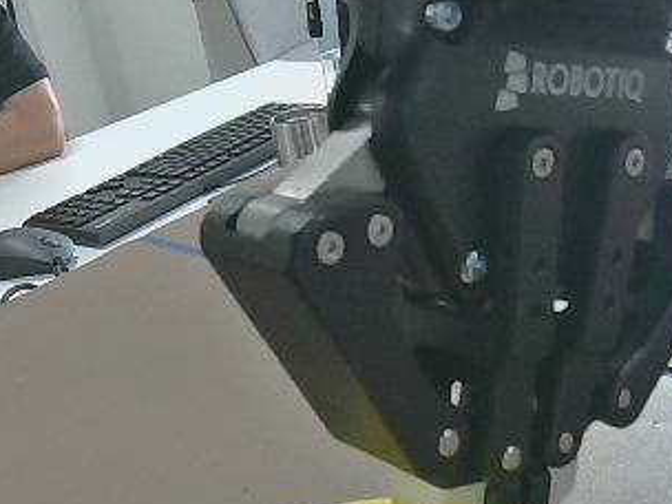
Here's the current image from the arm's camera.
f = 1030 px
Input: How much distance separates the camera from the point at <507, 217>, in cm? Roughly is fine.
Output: Looks like 18 centimetres.
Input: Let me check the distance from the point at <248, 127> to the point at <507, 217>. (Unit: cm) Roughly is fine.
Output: 118 centimetres or so.
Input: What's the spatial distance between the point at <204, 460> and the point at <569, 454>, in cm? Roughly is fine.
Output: ~33 centimetres
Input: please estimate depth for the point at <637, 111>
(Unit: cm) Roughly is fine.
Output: Approximately 19 centimetres.
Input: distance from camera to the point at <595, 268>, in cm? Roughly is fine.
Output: It's about 18 centimetres away.
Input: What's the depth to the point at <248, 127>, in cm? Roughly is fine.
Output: 134 centimetres, roughly.
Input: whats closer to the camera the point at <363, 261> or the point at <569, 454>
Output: The point at <363, 261> is closer to the camera.
